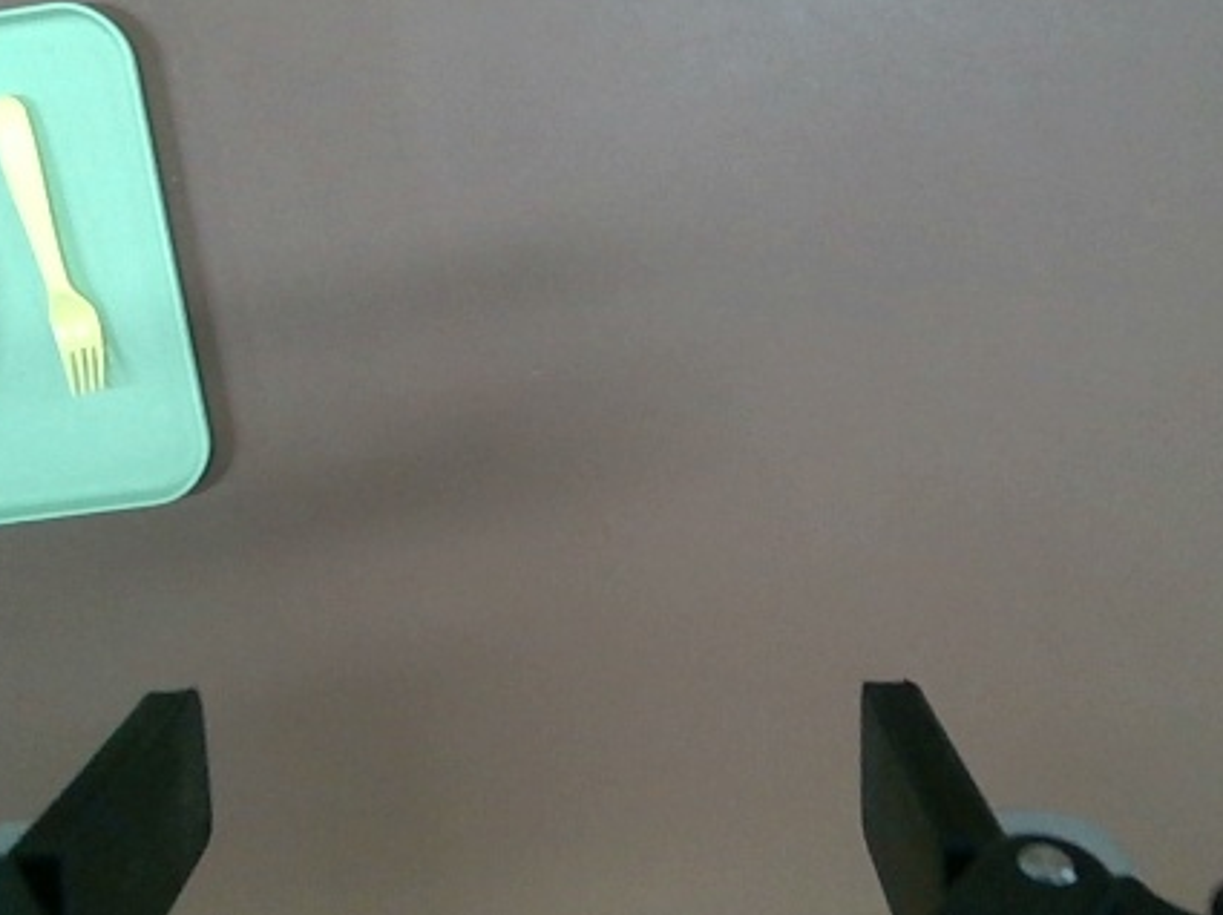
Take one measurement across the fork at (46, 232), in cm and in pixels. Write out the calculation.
True span ≈ 15.9 cm
Opposite edges: (3, 95), (96, 389)
Span in pixels = √((96 - 3)² + (389 - 95)²) = 308 px
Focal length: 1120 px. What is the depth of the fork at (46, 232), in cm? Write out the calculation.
Depth = focal length · true span / span in pixels = 1120 · 15.9 / 308 = 57.8 cm
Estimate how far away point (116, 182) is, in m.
0.576
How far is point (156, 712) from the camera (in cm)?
14.0
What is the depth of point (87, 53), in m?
0.566
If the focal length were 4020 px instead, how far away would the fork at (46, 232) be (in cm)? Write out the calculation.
Depth = focal length · true span / span in pixels = 4020 · 15.9 / 308 = 207.5 cm
